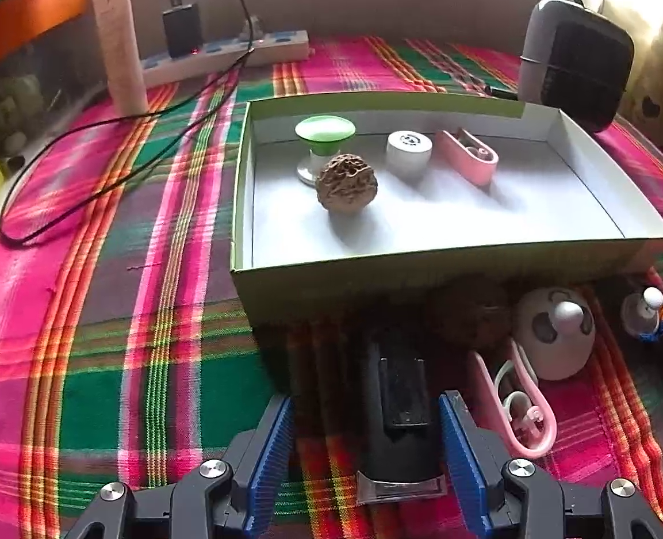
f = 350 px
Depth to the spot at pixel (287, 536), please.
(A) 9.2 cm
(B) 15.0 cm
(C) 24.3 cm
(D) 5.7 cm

(A)

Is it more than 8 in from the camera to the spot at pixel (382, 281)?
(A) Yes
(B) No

(B)

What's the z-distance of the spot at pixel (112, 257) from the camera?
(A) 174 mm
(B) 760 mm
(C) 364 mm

(A)

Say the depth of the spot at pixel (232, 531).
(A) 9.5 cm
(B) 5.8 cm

(B)

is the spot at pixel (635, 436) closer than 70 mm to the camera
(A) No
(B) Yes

(A)

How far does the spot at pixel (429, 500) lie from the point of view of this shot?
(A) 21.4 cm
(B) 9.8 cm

(B)

